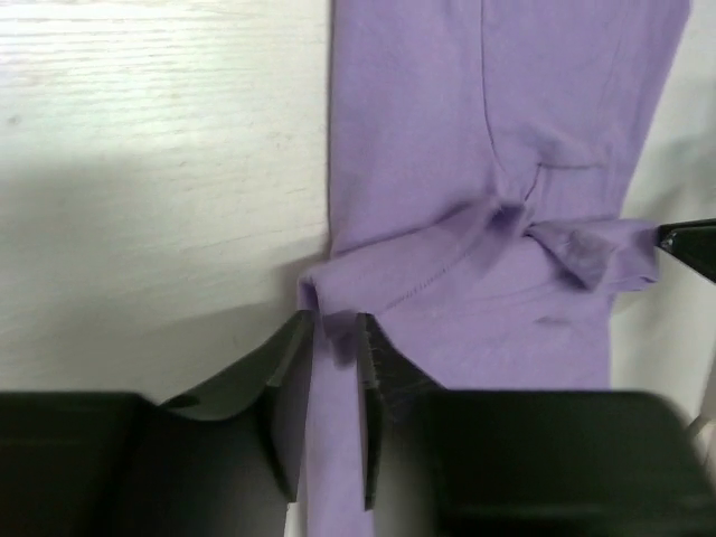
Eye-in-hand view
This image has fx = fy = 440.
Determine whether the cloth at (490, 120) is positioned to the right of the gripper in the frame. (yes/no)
yes
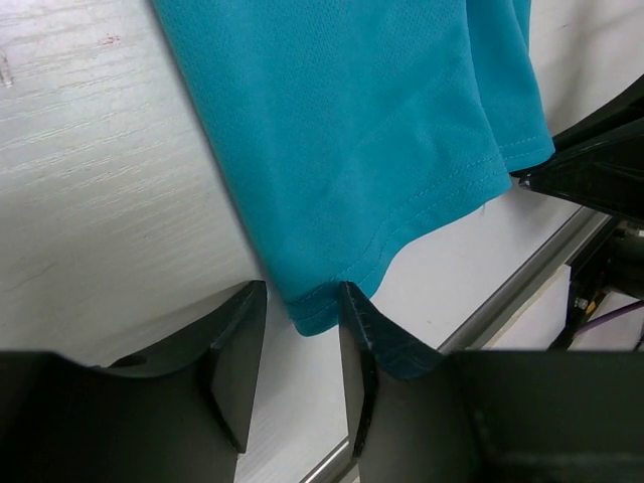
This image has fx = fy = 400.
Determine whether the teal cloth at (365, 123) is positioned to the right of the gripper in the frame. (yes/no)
yes
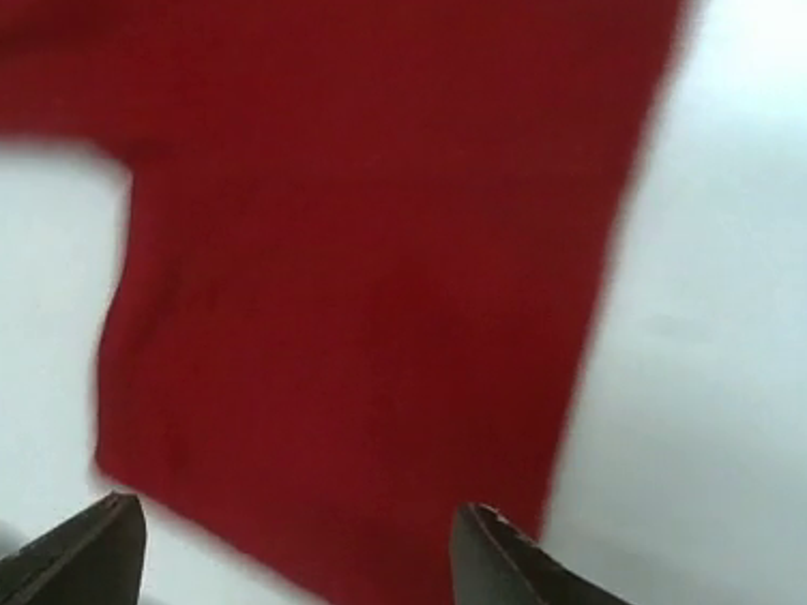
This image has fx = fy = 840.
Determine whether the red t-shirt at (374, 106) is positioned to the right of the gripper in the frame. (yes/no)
yes
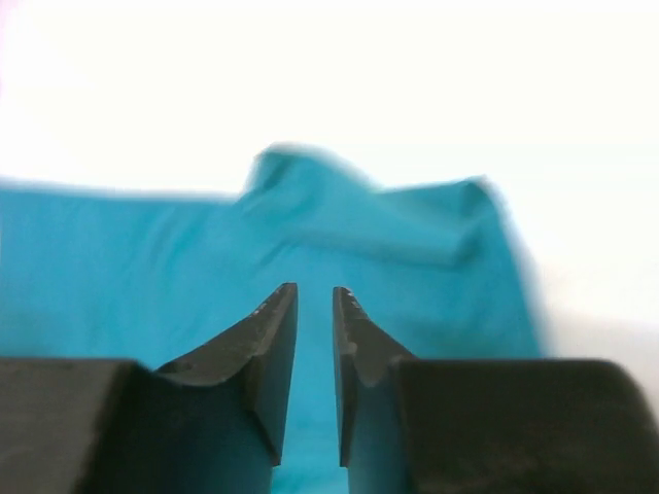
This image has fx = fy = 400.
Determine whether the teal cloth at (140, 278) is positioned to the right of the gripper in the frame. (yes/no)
no
